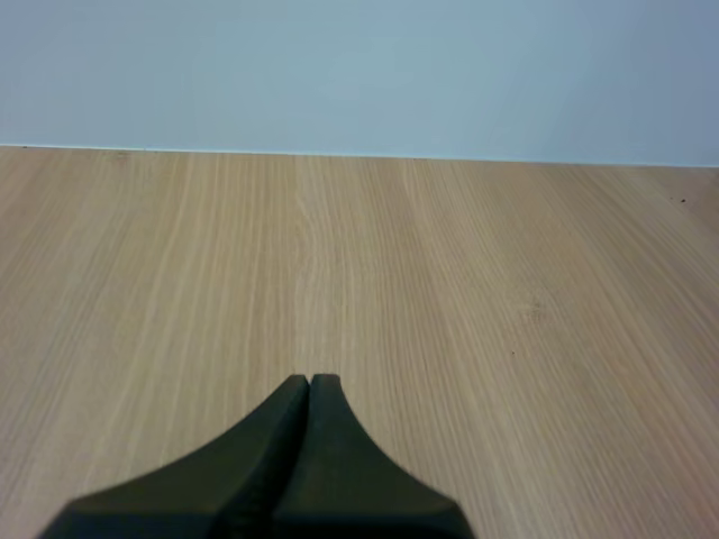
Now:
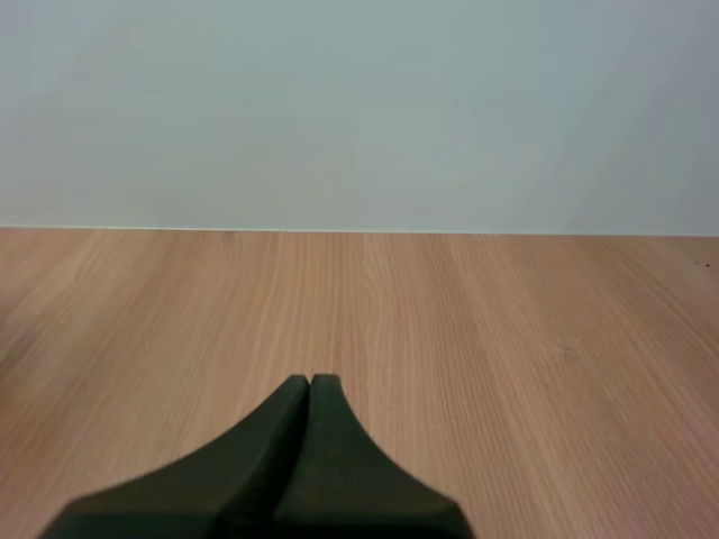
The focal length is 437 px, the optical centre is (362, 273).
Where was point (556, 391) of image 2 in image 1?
[524, 359]
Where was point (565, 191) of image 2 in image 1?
[539, 109]
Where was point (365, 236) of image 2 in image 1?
[299, 160]
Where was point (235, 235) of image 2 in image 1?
[129, 156]
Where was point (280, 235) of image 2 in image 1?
[189, 157]
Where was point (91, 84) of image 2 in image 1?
out of view
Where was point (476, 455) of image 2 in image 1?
[429, 448]
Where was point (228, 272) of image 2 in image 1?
[117, 206]
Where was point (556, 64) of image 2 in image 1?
out of view
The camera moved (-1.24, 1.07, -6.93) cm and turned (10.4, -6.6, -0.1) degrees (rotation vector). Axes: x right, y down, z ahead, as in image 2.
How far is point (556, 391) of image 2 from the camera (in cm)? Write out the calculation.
Same point in image 1: (524, 359)
Lens distortion: small
Corrected for the turn = (524, 359) rotated by (-10.4, 6.6, 0.1) degrees = (595, 453)
Shift in y = 453 - 391 = 62 px
Pixels from centre = 453 - 273 = 180 px
Depth = (focal length · move down - pixels from centre · move ahead) / shift = (437 · 1.07 - 180 · (-6.93)) / 62 = (467.59 - (-1247.4)) / 62 = 1714.99 / 62 = 27.7 cm
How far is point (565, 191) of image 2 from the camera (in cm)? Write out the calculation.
Same point in image 1: (539, 109)
Lens distortion: small
Corrected for the turn = (539, 109) rotated by (-10.4, 6.6, 0.1) degrees = (590, 189)
Shift in x = 590 - 565 = 25 px
Pixels from centre = 590 - 362 = 228 px
Depth = (focal length · move right - pixels from centre · move ahead) / shift = (437 · (-1.24) - 228 · (-6.93)) / 25 = (-541.88 - (-1580.04)) / 25 = 1038.16 / 25 = 41.5 cm
